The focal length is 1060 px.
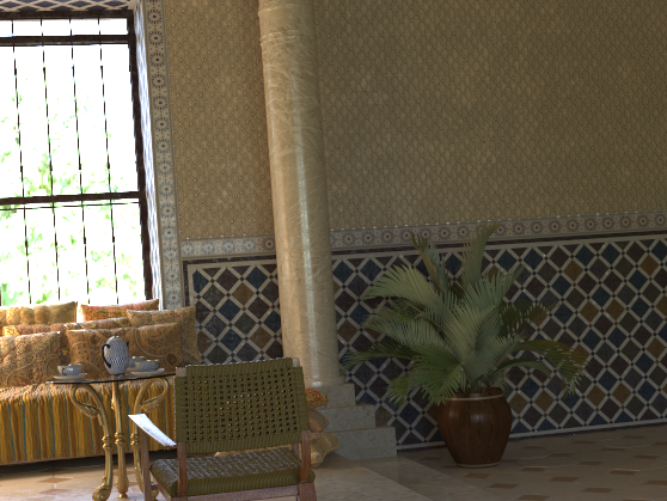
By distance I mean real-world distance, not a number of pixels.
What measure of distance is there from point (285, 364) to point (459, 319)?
537 centimetres

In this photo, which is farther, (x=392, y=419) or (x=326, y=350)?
(x=392, y=419)

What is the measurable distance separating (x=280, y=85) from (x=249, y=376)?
631cm

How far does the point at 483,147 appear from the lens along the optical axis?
40.8 ft

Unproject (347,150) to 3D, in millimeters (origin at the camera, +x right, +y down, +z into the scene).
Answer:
(148, -1131, 11993)

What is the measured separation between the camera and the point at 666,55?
13.2m

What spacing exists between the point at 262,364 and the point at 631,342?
8.67m

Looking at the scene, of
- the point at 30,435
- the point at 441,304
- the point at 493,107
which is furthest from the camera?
the point at 493,107

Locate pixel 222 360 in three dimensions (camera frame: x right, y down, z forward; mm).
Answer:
(-1209, 1201, 11483)

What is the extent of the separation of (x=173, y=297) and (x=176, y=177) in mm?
1302

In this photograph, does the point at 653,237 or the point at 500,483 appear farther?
the point at 653,237

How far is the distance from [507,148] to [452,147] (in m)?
0.68

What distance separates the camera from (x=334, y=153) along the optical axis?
1195 centimetres

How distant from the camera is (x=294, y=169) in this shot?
10875mm

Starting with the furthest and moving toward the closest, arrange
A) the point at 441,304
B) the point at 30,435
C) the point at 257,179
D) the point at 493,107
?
the point at 493,107 → the point at 257,179 → the point at 441,304 → the point at 30,435

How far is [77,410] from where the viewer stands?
973 centimetres

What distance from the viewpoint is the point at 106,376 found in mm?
7961

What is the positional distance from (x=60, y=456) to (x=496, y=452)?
4274 mm

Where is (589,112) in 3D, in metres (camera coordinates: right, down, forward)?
(3.02, -1.63, 12.83)

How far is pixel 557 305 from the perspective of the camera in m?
11.6

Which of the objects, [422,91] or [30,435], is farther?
[422,91]

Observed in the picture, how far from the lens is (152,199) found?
11650mm

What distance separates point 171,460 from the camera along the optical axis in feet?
18.4
